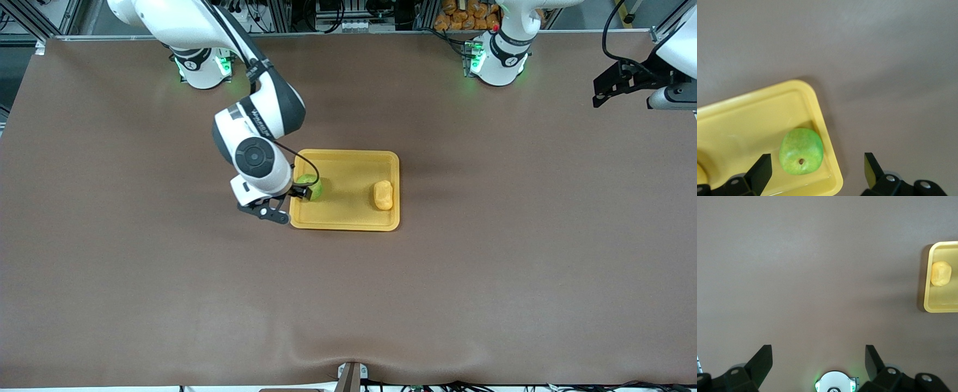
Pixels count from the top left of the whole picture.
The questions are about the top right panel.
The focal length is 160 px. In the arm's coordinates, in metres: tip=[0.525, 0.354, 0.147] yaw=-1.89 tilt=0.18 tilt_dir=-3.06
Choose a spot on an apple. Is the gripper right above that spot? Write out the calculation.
Apple: pixel (801, 152)
Spot straight below the gripper: (816, 113)
Gap right in the image ~ -0.027 m
Gap up in the image ~ -0.050 m
Image right, in the arm's axes = (cos(yaw), sin(yaw)) = (cos(-1.89), sin(-1.89)) = (-0.314, -0.949)
Image up, in the arm's axes = (-sin(yaw), cos(yaw)) = (0.949, -0.314)
Move = gap right * image right + gap up * image up = -0.027 * (-0.314, -0.949) + (-0.050) * (0.949, -0.314) = (-0.039, 0.041) m
Target = tip + move = (0.525, 0.354) + (-0.039, 0.041) = (0.486, 0.395) m
Length of the move = sqrt((-0.039)**2 + 0.041**2) = 0.057 m
Lined up (within 0.02 m)? 0.057 >= 0.02, so no
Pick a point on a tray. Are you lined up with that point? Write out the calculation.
Tray: pixel (746, 122)
Spot straight below the gripper: (816, 113)
Gap right in the image ~ -0.134 m
Gap up in the image ~ -0.022 m
Image right, in the arm's axes = (cos(yaw), sin(yaw)) = (cos(-1.89), sin(-1.89)) = (-0.314, -0.949)
Image up, in the arm's axes = (-sin(yaw), cos(yaw)) = (0.949, -0.314)
Move = gap right * image right + gap up * image up = -0.134 * (-0.314, -0.949) + (-0.022) * (0.949, -0.314) = (0.021, 0.134) m
Target = tip + move = (0.525, 0.354) + (0.021, 0.134) = (0.546, 0.488) m
Length of the move = sqrt(0.021**2 + 0.134**2) = 0.136 m
Lined up (within 0.02 m)? 0.136 >= 0.02, so no
